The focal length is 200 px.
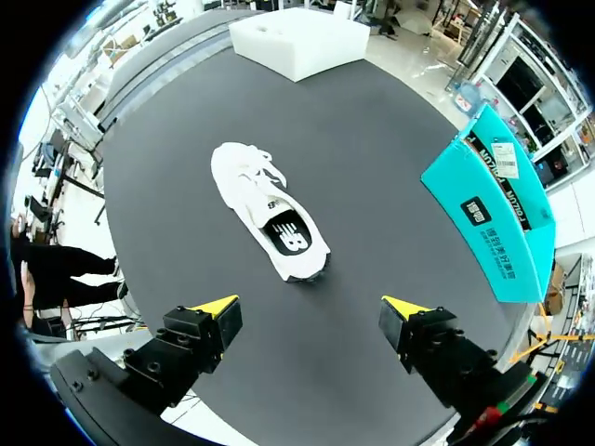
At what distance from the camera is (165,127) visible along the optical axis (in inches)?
15.50

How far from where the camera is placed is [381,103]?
417 mm

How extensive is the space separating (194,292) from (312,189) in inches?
11.87

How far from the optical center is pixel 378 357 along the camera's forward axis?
291 millimetres

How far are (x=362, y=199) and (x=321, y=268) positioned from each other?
168 mm

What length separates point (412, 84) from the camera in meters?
1.511

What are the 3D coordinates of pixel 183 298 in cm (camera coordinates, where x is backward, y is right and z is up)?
(-30.7, -25.2, -13.8)

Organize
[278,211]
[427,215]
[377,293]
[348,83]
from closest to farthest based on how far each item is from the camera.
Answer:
[278,211] → [377,293] → [427,215] → [348,83]

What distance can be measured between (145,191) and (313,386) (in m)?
0.578

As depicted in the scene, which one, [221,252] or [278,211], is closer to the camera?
[278,211]

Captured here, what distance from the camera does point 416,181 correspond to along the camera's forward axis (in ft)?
1.205

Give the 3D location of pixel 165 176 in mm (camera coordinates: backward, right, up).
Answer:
(-361, -352, 127)

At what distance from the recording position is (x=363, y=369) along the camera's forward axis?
28.6cm

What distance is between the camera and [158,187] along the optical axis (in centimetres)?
35.5

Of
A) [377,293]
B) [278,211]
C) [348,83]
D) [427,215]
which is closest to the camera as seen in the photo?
[278,211]

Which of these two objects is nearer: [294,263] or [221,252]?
[294,263]

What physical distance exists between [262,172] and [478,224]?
40.8 centimetres

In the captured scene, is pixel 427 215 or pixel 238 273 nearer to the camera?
pixel 238 273

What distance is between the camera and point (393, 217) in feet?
1.144

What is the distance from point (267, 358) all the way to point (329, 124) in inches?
19.35

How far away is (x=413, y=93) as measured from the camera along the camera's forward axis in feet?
1.444

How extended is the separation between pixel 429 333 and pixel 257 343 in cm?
31.9

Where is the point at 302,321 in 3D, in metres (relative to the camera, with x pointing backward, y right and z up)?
(-0.307, -0.015, -0.159)
